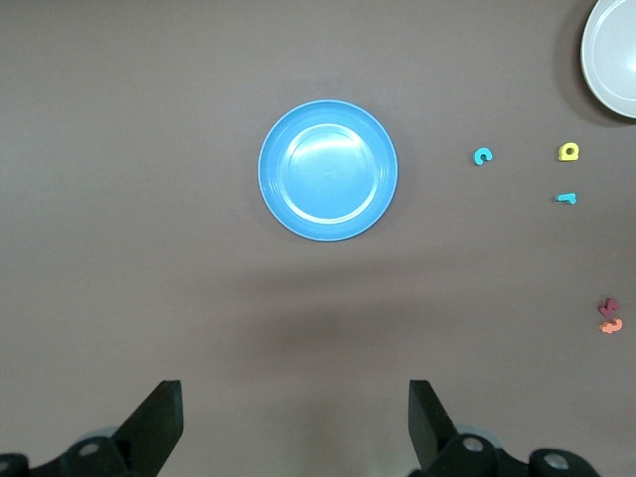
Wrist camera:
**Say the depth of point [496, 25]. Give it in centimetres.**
52.8cm.

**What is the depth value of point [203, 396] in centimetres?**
63.2cm.

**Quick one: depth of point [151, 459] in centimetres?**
12.4cm.

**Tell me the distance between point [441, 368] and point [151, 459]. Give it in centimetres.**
56.4cm.

